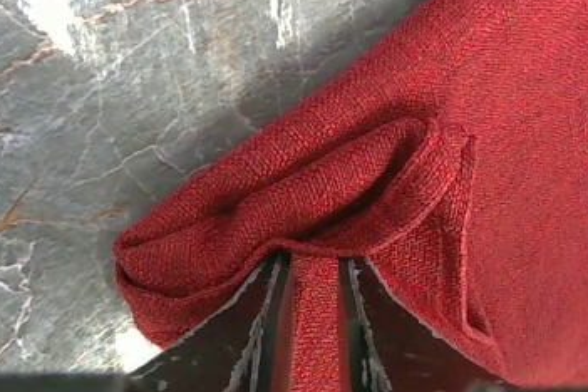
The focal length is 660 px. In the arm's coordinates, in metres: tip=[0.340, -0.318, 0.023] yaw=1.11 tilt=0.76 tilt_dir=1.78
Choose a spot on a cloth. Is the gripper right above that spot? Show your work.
Cloth: pixel (491, 156)
Where the gripper would land: (313, 262)
Offset right in the picture: about 0.067 m
Offset up in the picture: about 0.007 m
Picture right, in the arm's axes = (cos(yaw), sin(yaw)) = (cos(1.11), sin(1.11)) = (0.445, 0.896)
Picture up, in the arm's axes = (-sin(yaw), cos(yaw)) = (-0.896, 0.445)
Move = offset right * picture right + offset up * picture up = 0.067 * (0.445, 0.896) + 0.007 * (-0.896, 0.445) = (0.024, 0.063) m
Target = tip + move = (0.340, -0.318) + (0.024, 0.063) = (0.364, -0.255) m
Length of the move = sqrt(0.024^2 + 0.063^2) = 0.067 m
Lined up (within 0.02 m)? 0.067 >= 0.02, so no
